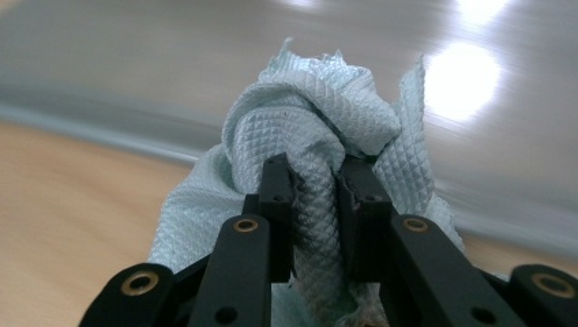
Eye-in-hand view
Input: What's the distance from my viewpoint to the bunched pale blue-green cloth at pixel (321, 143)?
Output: 9.0 centimeters
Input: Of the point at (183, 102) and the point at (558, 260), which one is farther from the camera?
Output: The point at (183, 102)
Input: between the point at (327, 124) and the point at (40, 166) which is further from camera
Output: The point at (40, 166)
